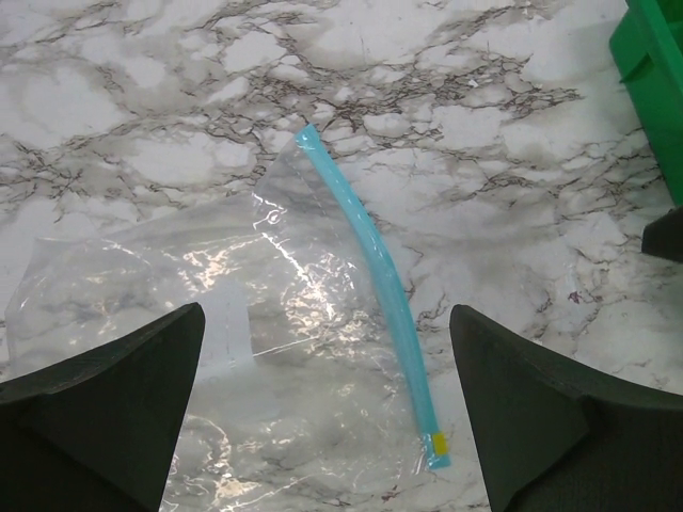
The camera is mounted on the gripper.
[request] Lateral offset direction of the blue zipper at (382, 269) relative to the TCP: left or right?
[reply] right
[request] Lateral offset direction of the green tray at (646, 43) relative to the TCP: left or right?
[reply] right
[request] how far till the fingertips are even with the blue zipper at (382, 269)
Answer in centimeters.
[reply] 8.8
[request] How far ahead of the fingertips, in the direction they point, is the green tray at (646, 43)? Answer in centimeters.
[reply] 23.2
